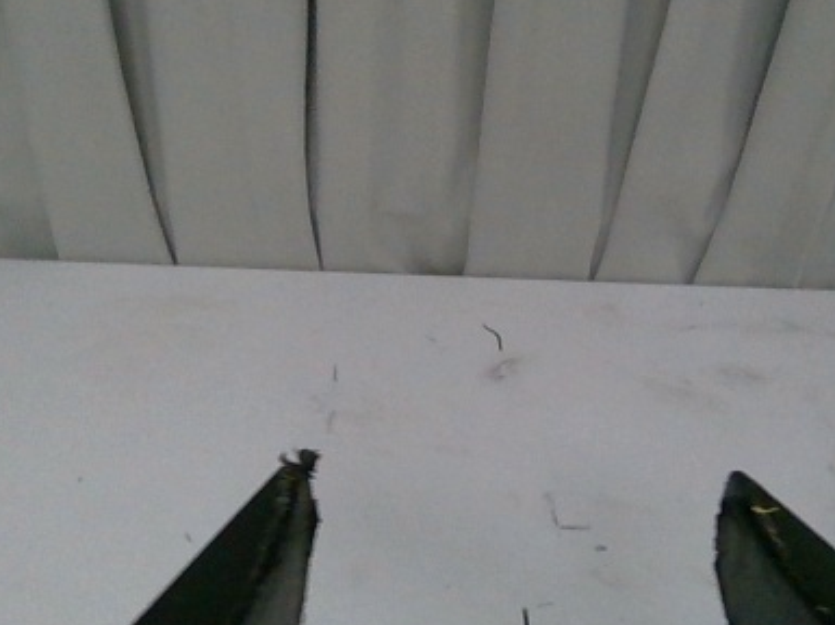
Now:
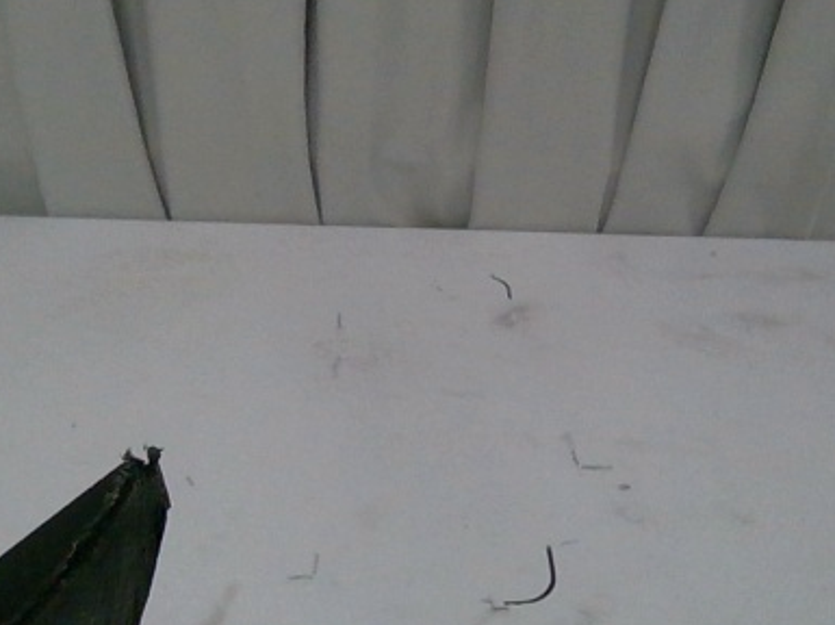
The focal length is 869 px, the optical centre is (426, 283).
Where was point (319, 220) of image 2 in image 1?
[319, 266]
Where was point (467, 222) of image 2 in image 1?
[462, 269]
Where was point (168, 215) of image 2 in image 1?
[173, 260]
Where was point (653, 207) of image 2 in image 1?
[643, 256]
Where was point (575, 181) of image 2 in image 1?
[567, 232]
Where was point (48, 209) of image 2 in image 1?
[59, 253]
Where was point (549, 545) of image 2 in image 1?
[526, 607]
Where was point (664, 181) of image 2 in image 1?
[654, 232]
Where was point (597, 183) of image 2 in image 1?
[588, 234]
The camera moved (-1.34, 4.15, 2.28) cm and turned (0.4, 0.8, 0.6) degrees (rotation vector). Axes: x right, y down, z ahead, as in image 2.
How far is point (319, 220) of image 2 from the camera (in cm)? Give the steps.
In image 1: (319, 266)
Lens distortion: small
Without the rotation = (319, 266) rotated by (-0.4, -0.8, -0.6) degrees = (307, 273)
Shift in y = 273 - 220 = 53 px
Pixels from centre = 273 - 283 = -10 px
Depth = (focal length × move down - pixels from centre × move ahead) / shift = (869 × 4.15 - (-10) × 2.28) / 53 = (3606.35 - (-22.8)) / 53 = 3629.15 / 53 = 68.5 cm
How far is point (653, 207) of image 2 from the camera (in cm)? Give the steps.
In image 1: (643, 256)
Lens distortion: small
Without the rotation = (643, 256) rotated by (-0.4, -0.8, -0.6) degrees = (630, 260)
Shift in y = 260 - 207 = 53 px
Pixels from centre = 260 - 283 = -23 px
Depth = (focal length × move down - pixels from centre × move ahead) / shift = (869 × 4.15 - (-23) × 2.28) / 53 = (3606.35 - (-52.44)) / 53 = 3658.79 / 53 = 69.0 cm
